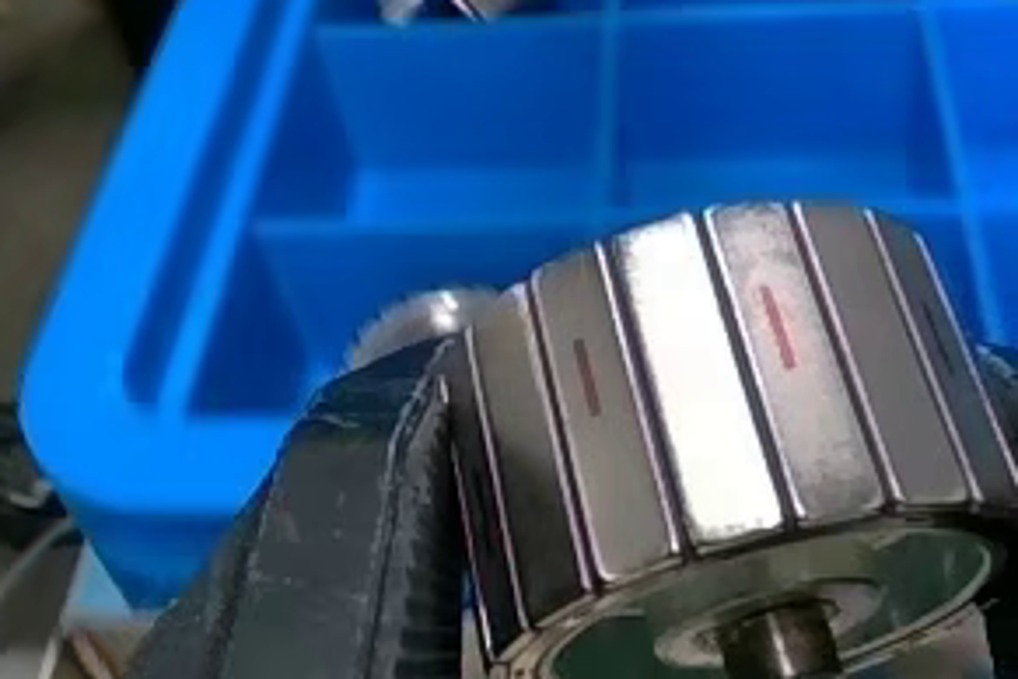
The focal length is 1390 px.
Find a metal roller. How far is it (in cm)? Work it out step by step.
Pixel: (729, 446)
Endpoints: (464, 500), (993, 421)
Size in the image = sqrt((993 - 464)**2 + (500 - 421)**2) = 535 px
True size ~ 3.3 cm
Depth = focal length * true size / size in the image = 1390 * 3.3 / 535 = 8.6 cm
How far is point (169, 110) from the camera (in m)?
0.21
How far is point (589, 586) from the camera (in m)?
0.08
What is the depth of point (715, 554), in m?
0.08
